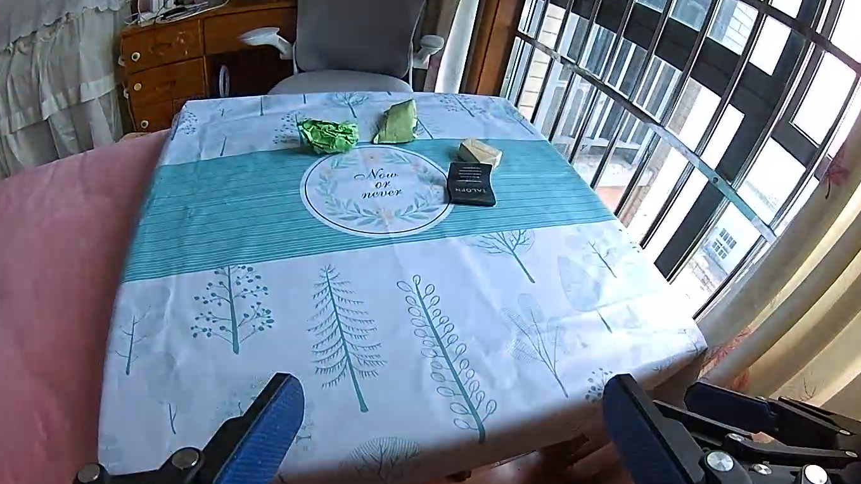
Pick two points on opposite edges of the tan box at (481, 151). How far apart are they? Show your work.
True size: about 6.3 cm
Opposite edges: (459, 147), (501, 156)
Apparent size = sqrt((501 - 459)^2 + (156 - 147)^2) = 43 px
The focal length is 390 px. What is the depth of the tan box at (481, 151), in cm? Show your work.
Depth = focal length * true size / apparent size = 390 * 6.3 / 43 = 57.1 cm
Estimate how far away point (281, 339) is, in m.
0.319
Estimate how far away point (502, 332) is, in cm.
37.0
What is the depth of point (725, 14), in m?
0.511
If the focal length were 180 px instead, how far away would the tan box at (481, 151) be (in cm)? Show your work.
Depth = focal length * true size / apparent size = 180 * 6.3 / 43 = 26.4 cm
